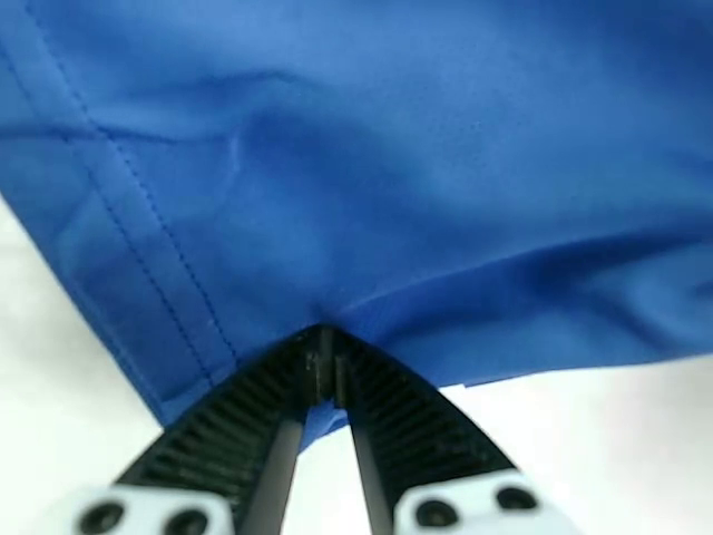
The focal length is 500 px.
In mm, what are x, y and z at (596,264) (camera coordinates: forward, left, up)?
(116, -55, 1)

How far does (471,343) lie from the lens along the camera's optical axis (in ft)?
0.394

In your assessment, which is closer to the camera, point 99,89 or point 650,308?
point 99,89

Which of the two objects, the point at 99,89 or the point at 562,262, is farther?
the point at 562,262

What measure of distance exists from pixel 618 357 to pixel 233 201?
0.098 m

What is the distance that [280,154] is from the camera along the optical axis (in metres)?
0.101

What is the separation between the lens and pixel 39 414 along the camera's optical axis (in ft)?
0.414

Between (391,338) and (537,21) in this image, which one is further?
(391,338)

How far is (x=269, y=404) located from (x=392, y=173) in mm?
51

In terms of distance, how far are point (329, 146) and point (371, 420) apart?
5.3 cm

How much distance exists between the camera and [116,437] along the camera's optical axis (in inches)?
5.11

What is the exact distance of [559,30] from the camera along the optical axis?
0.094m

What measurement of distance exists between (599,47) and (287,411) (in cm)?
9.0

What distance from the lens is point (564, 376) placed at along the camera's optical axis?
12.4 centimetres

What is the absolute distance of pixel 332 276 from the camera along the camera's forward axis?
0.373 ft

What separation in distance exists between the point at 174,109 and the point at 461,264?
6.8cm

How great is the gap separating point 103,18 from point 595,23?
0.089 metres

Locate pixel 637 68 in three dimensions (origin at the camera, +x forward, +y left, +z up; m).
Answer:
(0.098, -0.055, 0.039)

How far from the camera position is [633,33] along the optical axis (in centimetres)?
9.6

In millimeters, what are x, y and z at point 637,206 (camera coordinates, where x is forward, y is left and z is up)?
(109, -61, 13)

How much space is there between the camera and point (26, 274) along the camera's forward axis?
110 mm
